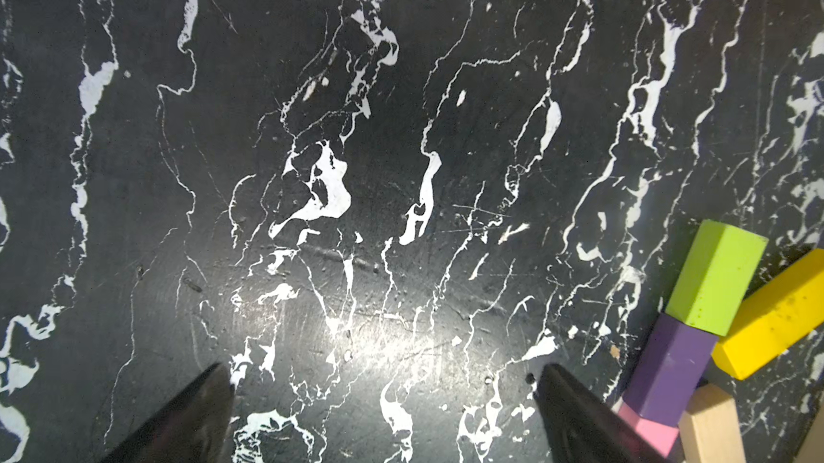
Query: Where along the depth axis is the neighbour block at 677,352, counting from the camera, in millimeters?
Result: 196 millimeters.
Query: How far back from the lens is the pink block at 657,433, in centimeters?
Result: It's roughly 20.3 centimeters from the lens.
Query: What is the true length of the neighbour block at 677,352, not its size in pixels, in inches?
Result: Around 2.4 inches, longest side.
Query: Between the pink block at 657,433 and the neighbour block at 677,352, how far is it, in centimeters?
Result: Roughly 5.2 centimeters in a straight line.
